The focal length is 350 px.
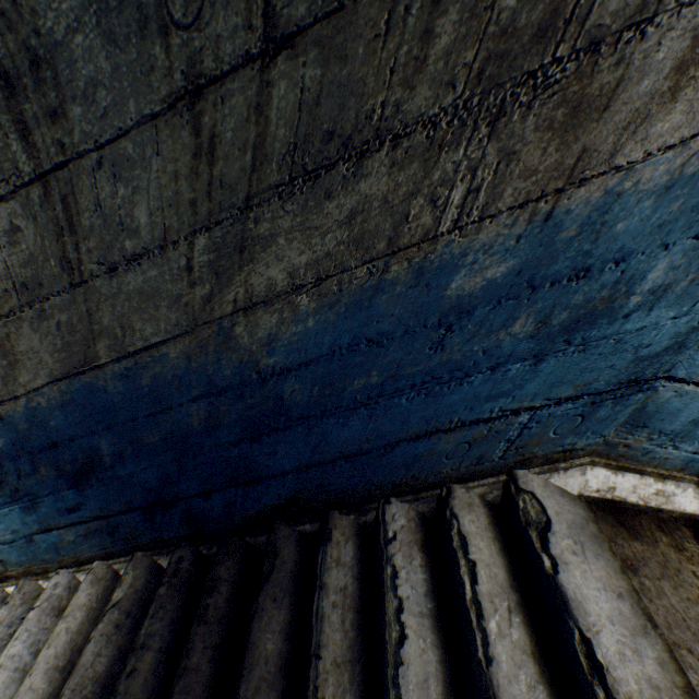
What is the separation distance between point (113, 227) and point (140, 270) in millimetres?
133

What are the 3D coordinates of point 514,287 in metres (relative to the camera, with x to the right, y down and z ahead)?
(0.51, -0.19, 1.08)

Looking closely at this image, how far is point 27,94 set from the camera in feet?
2.61

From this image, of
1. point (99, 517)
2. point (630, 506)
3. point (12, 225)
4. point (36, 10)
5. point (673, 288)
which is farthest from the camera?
point (99, 517)

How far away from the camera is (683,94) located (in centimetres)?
81

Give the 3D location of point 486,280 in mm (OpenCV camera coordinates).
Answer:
(421, -213, 1072)

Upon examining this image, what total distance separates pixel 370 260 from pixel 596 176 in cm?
62

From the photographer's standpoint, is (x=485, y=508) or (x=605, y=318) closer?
(x=605, y=318)

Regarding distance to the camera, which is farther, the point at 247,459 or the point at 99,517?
the point at 99,517

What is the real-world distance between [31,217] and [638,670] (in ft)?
7.11

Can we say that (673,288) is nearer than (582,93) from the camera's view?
No

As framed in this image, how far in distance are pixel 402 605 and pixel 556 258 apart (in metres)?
1.34

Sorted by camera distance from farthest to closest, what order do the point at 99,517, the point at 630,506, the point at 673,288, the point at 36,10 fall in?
the point at 99,517, the point at 630,506, the point at 673,288, the point at 36,10

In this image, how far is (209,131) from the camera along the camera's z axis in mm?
862

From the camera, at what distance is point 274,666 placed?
1372 millimetres

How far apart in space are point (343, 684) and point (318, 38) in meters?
1.93

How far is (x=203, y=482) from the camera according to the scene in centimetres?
167

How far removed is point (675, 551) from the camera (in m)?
1.42

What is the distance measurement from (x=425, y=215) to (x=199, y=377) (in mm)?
969

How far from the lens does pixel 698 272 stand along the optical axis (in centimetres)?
105

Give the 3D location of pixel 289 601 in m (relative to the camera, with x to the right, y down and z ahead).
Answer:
(-0.27, 1.12, 1.56)

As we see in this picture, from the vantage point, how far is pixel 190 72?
2.58 ft

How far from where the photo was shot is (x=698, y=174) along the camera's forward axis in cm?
90
